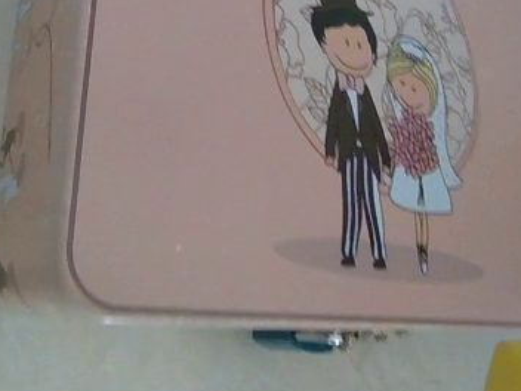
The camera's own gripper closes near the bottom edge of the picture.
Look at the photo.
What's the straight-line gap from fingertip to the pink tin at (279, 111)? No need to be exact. 10cm.
